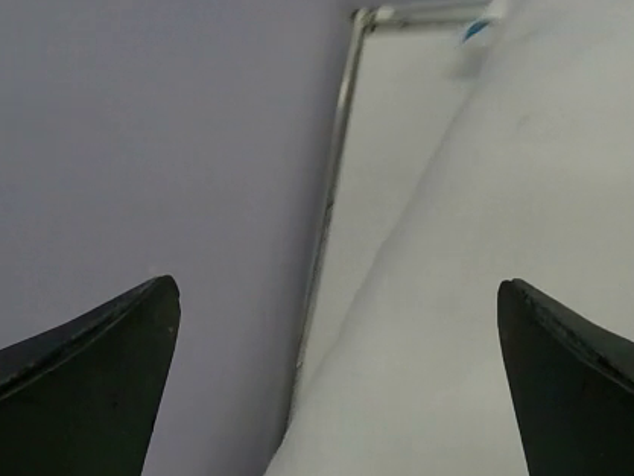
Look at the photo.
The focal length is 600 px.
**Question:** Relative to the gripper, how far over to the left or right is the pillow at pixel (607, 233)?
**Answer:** 163 mm right

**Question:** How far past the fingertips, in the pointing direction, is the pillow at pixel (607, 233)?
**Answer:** Roughly 160 mm

